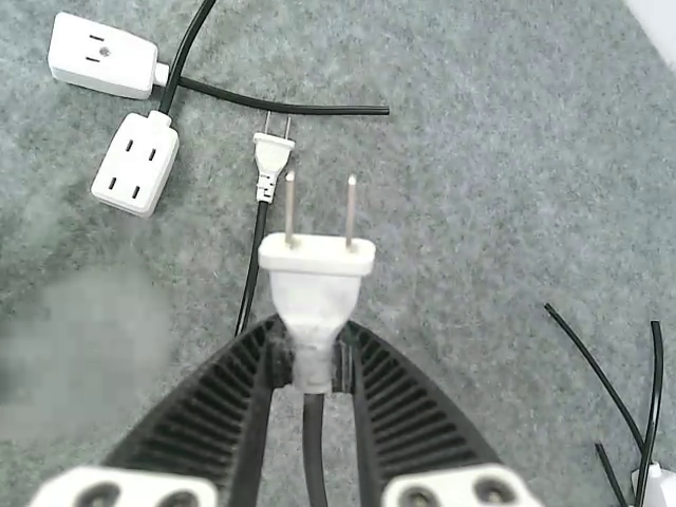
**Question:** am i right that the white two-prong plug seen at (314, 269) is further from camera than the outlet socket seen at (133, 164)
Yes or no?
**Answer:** No.

